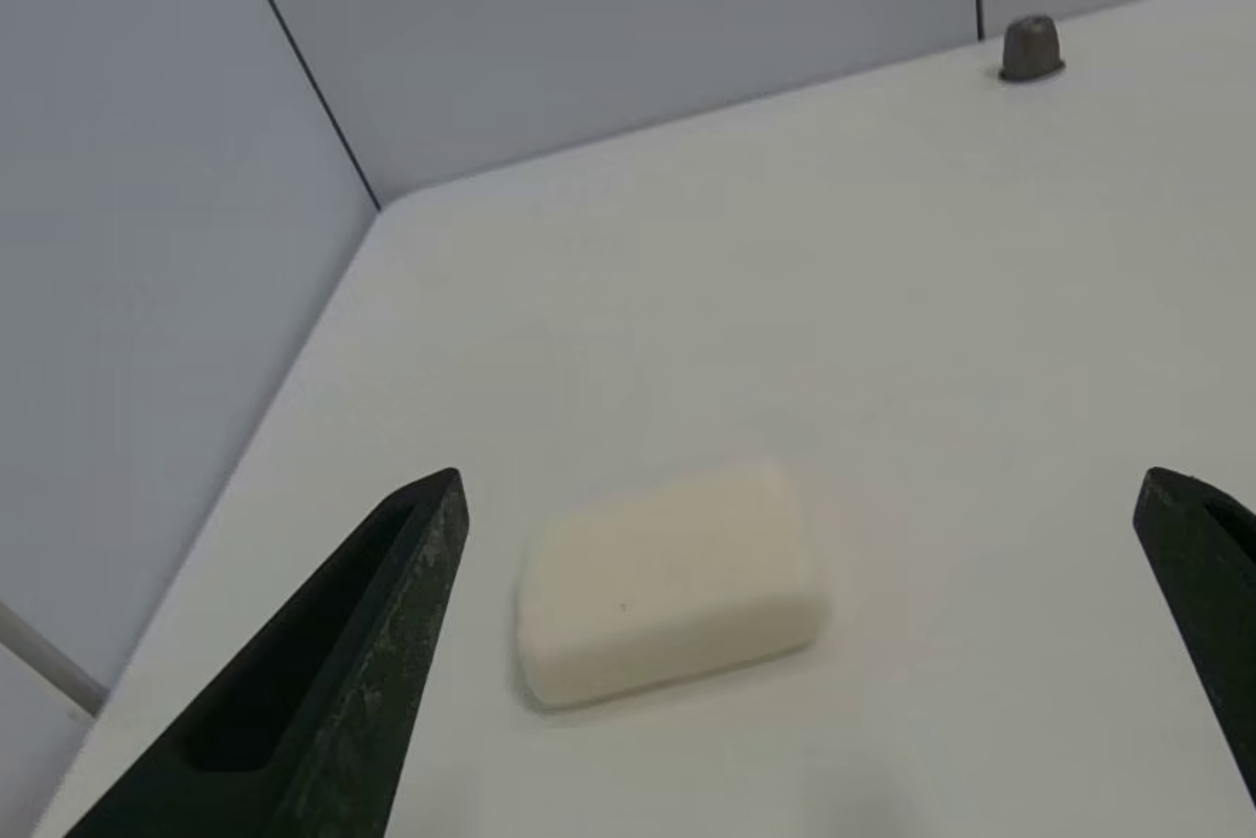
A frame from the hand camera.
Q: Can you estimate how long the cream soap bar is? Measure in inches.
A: approximately 3.3 inches
